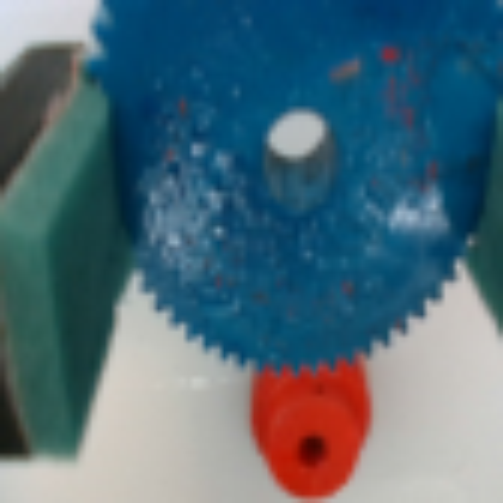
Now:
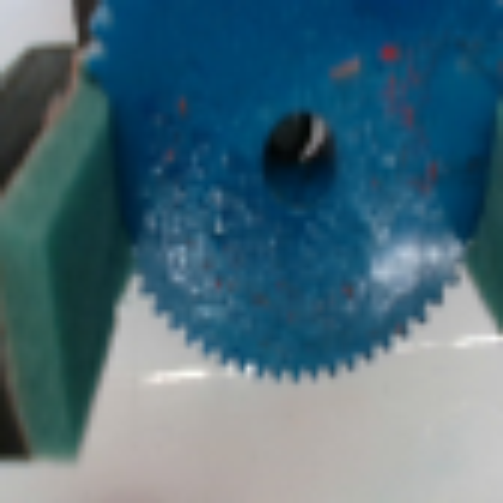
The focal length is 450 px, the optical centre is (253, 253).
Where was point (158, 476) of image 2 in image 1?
out of view
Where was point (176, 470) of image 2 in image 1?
out of view
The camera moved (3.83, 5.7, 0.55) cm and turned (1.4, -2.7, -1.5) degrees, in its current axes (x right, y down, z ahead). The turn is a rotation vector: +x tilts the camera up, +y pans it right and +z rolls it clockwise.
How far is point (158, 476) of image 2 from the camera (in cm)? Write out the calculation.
In image 1: out of view, so can't triangulate
Estimated depth ≈ 39.1 cm
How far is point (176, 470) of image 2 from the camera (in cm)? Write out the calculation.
In image 1: out of view, so can't triangulate
Estimated depth ≈ 39.0 cm
